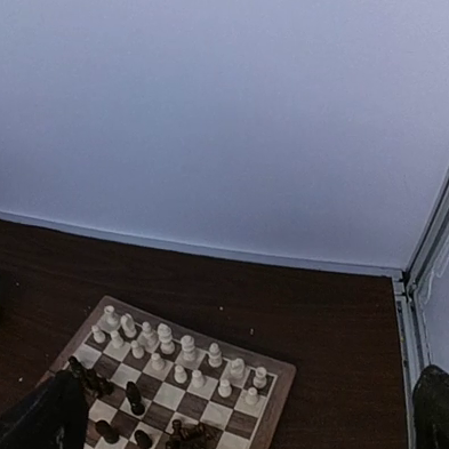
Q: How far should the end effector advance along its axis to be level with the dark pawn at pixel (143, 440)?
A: 0.151 meters.
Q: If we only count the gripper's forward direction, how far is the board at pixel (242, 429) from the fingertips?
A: 0.179 meters.
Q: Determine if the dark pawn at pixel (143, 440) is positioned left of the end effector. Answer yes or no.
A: Yes.
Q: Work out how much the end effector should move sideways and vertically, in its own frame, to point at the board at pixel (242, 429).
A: Left: 0.002 meters and down: 0.315 meters.
